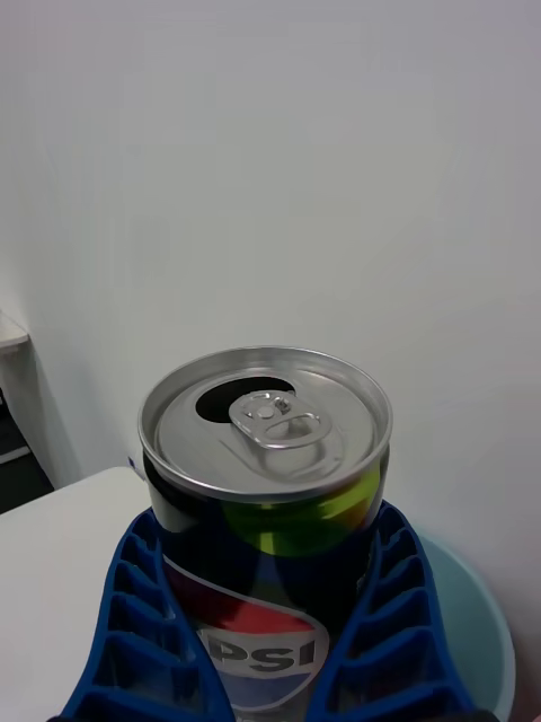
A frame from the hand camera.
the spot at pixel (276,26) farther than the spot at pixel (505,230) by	2.7 inches.
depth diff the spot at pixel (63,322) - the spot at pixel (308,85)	26.9 inches.
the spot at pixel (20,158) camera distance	32.9 inches.
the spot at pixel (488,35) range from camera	7.1 inches.
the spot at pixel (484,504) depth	9.7 inches.
